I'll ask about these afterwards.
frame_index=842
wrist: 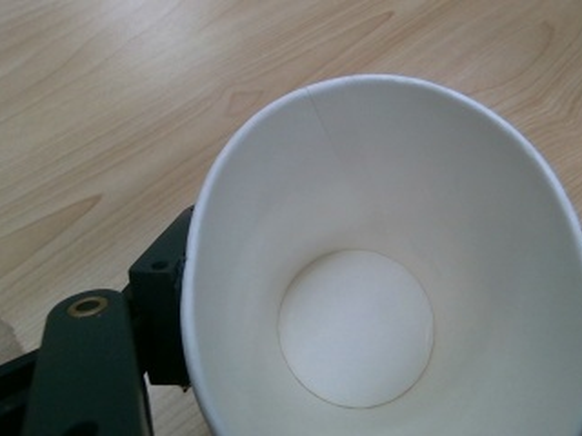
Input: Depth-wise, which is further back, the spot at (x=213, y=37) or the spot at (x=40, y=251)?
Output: the spot at (x=213, y=37)
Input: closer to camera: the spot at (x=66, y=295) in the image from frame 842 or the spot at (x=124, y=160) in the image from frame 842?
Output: the spot at (x=66, y=295) in the image from frame 842
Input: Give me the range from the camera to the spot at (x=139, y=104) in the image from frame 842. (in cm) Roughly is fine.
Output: 18 cm
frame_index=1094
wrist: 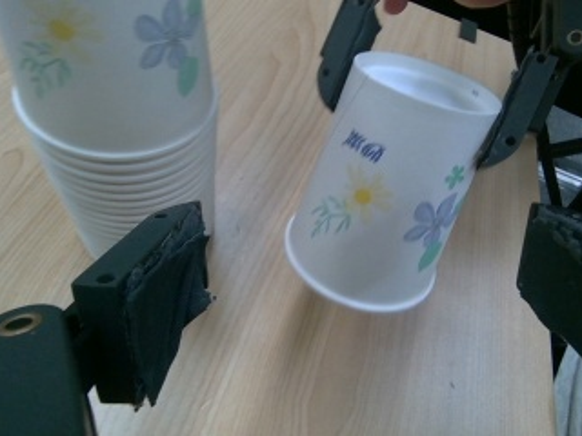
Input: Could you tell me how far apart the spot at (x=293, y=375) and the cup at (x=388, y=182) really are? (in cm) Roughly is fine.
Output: 12 cm
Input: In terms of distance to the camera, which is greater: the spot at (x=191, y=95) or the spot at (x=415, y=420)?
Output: the spot at (x=415, y=420)
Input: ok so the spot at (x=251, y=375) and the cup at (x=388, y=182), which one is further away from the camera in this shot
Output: the spot at (x=251, y=375)
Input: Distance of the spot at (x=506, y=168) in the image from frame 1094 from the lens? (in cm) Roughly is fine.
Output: 32 cm
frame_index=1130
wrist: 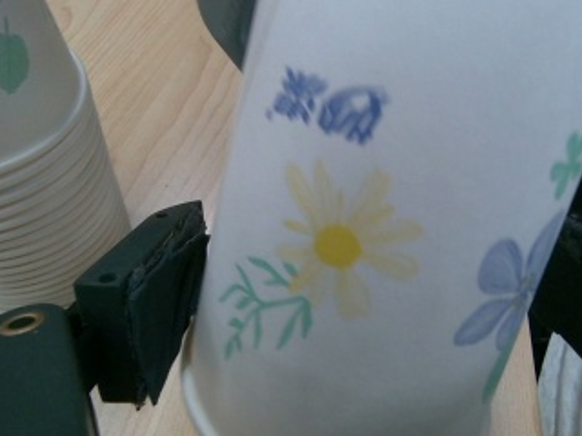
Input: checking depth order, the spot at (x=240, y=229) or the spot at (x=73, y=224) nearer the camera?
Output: the spot at (x=240, y=229)
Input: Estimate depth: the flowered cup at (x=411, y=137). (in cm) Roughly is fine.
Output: 5 cm
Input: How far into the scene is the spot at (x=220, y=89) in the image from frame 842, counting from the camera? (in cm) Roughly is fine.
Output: 19 cm
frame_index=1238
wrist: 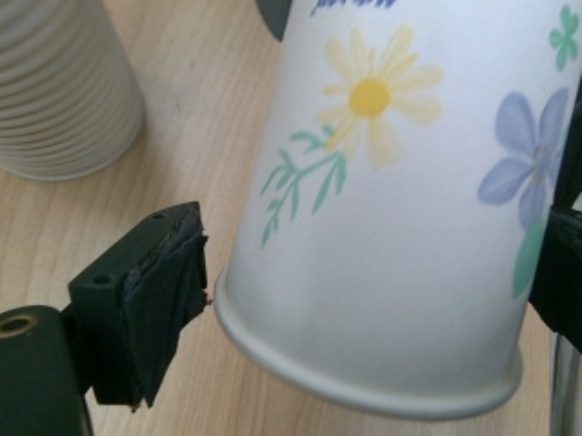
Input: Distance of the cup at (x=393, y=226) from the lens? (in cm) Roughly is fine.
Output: 6 cm
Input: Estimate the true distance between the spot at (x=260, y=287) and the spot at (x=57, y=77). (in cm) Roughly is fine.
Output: 11 cm
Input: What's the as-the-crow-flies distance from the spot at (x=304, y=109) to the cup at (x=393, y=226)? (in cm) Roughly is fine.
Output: 2 cm
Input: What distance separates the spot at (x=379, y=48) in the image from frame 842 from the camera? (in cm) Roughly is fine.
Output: 20 cm
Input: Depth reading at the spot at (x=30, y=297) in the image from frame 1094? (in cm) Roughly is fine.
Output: 20 cm
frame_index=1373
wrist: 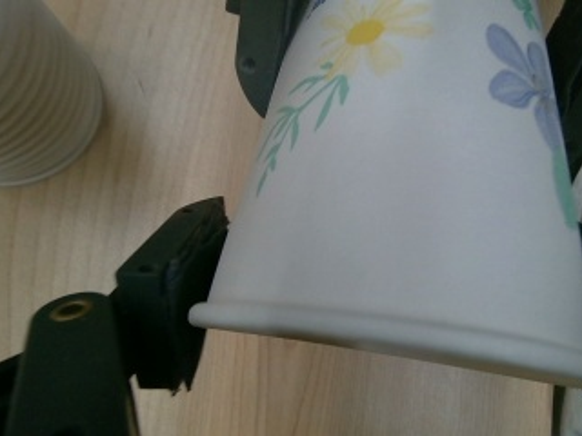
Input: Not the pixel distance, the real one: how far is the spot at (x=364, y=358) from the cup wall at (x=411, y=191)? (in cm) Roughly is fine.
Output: 14 cm
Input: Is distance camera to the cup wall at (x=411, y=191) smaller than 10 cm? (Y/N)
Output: Y
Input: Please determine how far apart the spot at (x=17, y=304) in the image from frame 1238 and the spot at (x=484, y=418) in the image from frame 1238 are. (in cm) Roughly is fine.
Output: 21 cm
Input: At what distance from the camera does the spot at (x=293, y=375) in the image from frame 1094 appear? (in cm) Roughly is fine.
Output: 20 cm
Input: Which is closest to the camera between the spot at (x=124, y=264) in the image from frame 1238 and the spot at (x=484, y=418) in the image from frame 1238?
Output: the spot at (x=124, y=264) in the image from frame 1238
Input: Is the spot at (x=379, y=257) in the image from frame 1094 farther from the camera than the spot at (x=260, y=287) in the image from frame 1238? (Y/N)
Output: Y
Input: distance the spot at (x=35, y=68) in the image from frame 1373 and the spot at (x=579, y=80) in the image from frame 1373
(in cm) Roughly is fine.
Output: 15 cm
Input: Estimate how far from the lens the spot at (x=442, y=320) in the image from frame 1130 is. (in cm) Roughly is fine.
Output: 6 cm
